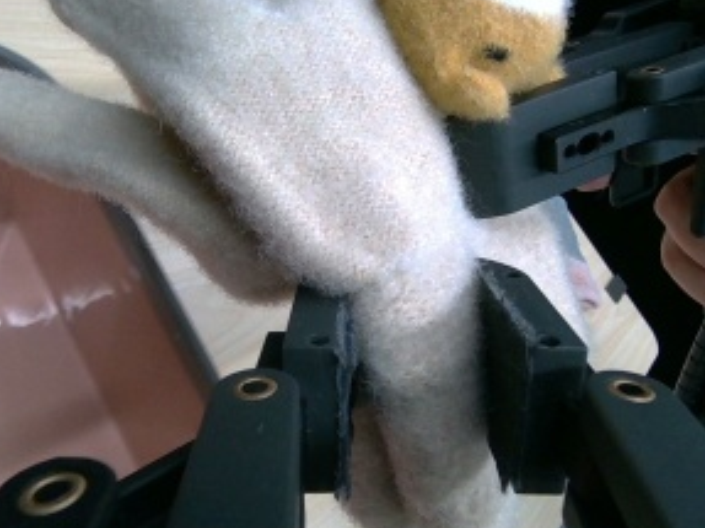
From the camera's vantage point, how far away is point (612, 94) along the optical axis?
0.118 meters

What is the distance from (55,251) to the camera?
23.6cm

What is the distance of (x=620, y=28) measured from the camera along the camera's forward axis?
0.158m

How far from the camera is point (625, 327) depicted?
563 millimetres

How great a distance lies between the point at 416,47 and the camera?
0.345ft

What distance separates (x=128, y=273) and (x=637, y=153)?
0.171 m

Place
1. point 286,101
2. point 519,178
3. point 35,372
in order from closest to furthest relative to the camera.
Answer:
point 286,101 → point 519,178 → point 35,372

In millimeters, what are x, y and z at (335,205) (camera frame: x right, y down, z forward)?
(-3, -10, 87)

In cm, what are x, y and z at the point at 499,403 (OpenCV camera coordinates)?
(2.4, 2.3, 8.6)

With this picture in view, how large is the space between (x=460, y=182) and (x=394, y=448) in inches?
2.20

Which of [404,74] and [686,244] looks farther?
[686,244]

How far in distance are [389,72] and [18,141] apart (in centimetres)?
6.6

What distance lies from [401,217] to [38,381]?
0.676ft

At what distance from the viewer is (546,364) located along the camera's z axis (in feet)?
0.233

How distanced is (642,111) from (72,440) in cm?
24.2

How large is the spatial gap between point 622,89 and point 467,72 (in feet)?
0.129

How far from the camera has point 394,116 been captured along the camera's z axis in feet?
0.334

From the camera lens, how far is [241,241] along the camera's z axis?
3.80 inches

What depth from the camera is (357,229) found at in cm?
9.2

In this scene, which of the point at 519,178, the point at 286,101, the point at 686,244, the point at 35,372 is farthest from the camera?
the point at 35,372

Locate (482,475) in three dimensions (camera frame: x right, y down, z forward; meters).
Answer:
(0.023, 0.037, 0.093)

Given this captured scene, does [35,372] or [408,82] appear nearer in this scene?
[408,82]

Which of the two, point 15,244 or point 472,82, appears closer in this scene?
point 472,82
